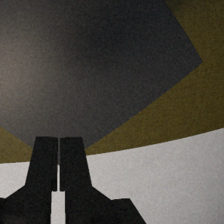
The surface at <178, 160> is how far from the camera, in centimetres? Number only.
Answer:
34.5
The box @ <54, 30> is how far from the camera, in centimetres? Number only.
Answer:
11.4
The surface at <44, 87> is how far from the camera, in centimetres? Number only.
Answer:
13.5
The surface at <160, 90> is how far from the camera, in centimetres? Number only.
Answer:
15.1
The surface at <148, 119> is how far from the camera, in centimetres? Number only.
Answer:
27.8
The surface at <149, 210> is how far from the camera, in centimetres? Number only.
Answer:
43.9
